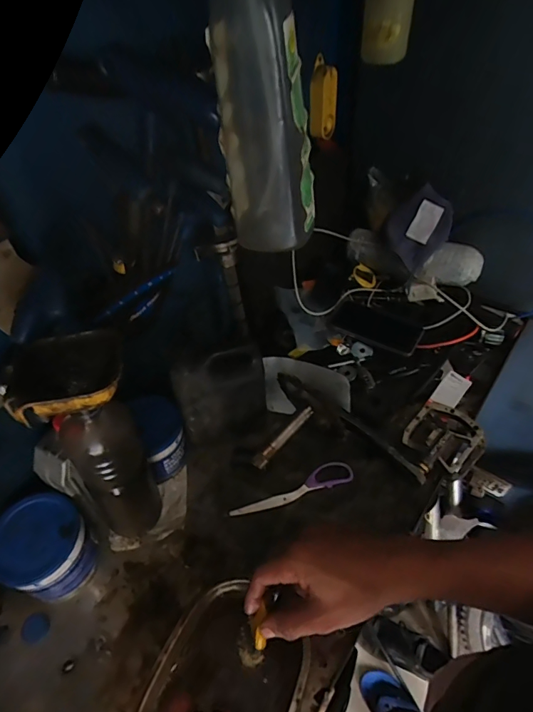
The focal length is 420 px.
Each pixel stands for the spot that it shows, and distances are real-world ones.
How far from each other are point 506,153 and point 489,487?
3.087 feet

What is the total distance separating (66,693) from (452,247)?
0.87 meters

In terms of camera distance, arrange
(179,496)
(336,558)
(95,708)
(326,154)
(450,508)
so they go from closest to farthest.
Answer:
(336,558) → (95,708) → (179,496) → (326,154) → (450,508)

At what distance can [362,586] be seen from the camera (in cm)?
35.2

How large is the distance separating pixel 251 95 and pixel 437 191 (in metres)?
0.60

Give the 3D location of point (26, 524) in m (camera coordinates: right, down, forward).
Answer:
(-0.291, 0.205, 0.508)

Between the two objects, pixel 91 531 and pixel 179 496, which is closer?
pixel 91 531

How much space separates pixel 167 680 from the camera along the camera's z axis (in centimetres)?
45.1

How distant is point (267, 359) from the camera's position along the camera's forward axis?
680 millimetres

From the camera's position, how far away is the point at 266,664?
1.583ft

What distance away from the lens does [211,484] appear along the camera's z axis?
632mm

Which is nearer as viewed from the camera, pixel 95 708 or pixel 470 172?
pixel 95 708

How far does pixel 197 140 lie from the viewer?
1.252ft

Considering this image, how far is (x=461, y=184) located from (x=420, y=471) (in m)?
0.47

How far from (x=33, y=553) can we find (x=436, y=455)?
538 mm

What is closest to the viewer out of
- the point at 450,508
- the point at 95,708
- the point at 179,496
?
the point at 95,708

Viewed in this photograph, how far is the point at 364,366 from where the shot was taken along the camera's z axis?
2.296 ft

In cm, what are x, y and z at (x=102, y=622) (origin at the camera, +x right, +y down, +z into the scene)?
(-20.2, 32.9, 51.7)

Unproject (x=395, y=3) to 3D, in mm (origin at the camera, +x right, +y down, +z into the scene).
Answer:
(112, -304, 362)

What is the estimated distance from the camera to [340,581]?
35.2 centimetres

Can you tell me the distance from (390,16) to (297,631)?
533mm

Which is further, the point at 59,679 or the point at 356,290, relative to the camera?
the point at 356,290

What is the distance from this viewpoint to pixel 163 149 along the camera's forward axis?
1.325ft
